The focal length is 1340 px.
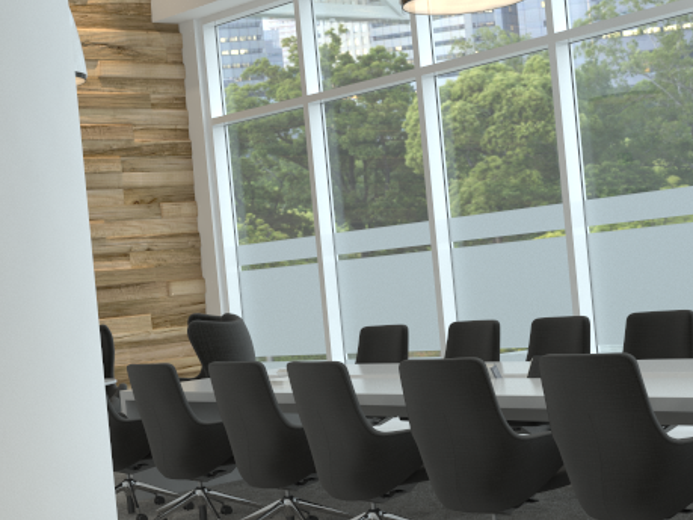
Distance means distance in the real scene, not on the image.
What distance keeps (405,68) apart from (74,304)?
8.97 m

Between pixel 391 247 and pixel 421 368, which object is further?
pixel 391 247

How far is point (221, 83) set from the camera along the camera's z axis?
14.7 m

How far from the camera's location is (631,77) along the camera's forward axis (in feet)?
35.3

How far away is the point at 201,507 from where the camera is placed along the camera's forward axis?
7555 mm

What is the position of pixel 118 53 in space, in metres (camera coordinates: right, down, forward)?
(-2.42, -2.19, 14.30)

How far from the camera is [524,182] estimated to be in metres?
11.7

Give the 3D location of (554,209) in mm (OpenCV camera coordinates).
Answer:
(1785, -432, 11456)

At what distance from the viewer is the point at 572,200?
1114 centimetres

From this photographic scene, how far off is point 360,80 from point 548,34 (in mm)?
2511

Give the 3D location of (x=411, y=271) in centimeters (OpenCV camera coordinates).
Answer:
(62, 11, 1280)

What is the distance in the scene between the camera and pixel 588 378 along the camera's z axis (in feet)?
16.4

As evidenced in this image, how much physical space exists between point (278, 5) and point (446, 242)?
3342 mm

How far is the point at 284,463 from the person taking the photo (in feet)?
21.9

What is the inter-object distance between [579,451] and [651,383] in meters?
0.98

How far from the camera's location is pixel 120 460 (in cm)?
796

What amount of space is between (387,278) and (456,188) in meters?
1.27

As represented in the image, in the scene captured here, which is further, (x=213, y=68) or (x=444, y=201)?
(x=213, y=68)

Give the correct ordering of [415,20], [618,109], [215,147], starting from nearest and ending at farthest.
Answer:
[618,109] < [415,20] < [215,147]

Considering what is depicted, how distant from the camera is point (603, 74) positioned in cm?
1099

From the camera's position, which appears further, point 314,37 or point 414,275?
point 314,37

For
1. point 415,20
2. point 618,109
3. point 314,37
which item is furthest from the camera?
point 314,37

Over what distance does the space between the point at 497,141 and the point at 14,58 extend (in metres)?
8.29
